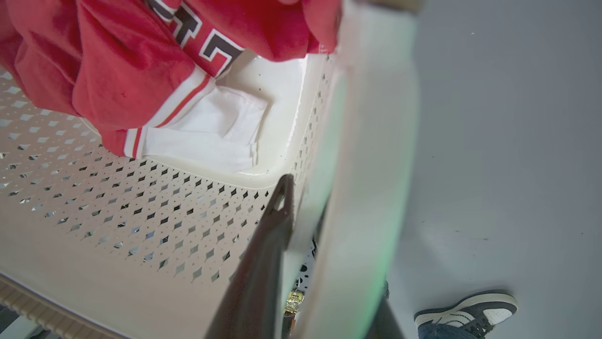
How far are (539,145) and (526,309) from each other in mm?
474

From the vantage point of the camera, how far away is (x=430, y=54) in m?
0.38

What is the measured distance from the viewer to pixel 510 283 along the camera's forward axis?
1.792ft

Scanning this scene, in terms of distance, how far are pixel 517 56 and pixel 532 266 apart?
48.0 cm

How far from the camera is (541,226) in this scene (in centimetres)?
47.1

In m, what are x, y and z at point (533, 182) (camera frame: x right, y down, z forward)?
(0.453, 0.032, 0.434)

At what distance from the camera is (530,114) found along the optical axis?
0.39 m

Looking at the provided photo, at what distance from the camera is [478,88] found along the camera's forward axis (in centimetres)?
38.9

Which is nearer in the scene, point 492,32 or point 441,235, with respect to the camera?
point 492,32

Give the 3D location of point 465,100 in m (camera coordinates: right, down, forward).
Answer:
(0.289, -0.113, 0.401)

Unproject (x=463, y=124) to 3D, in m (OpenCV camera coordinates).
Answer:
(0.296, -0.076, 0.416)

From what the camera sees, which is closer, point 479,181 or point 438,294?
point 479,181

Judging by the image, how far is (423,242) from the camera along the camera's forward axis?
53.8 centimetres

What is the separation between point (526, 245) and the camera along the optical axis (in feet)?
1.62

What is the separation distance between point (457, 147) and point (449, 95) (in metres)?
0.10

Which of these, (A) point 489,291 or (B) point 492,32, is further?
(A) point 489,291

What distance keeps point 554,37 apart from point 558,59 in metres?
0.04

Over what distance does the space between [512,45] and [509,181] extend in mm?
247

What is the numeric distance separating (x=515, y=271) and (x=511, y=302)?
86 mm

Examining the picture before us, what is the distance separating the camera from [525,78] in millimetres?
368

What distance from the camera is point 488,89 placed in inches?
15.19
